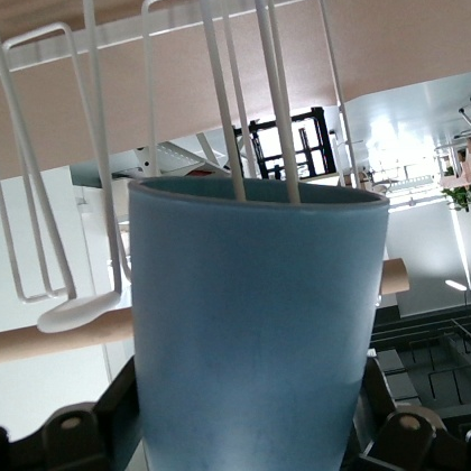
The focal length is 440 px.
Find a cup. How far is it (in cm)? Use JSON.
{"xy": [256, 325], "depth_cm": 10.3}
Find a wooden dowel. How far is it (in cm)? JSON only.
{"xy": [20, 342], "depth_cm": 19.0}
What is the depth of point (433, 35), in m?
0.390
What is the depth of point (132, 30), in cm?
26.3
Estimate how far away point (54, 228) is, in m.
0.175
